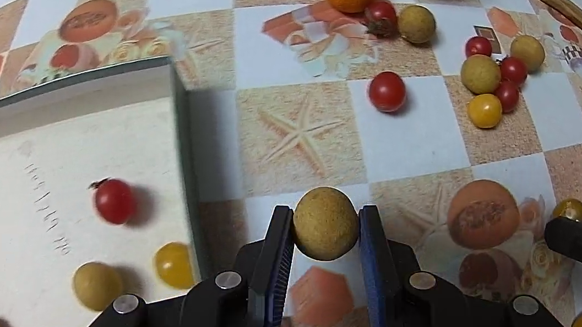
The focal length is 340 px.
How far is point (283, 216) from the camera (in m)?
0.11
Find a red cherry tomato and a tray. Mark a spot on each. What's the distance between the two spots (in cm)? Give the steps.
Red cherry tomato: at (385, 88), depth ≈ 18.3 cm
Tray: at (95, 128), depth ≈ 16.5 cm
Gap across the image ≈ 16.9 cm
Depth gap = 18.3 − 16.5 = 1.8 cm
Total distance = √(gap across the image² + depth gap²) = √(16.9² + 1.8²) = 17.0 cm
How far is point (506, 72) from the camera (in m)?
0.21
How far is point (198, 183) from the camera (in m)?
0.17
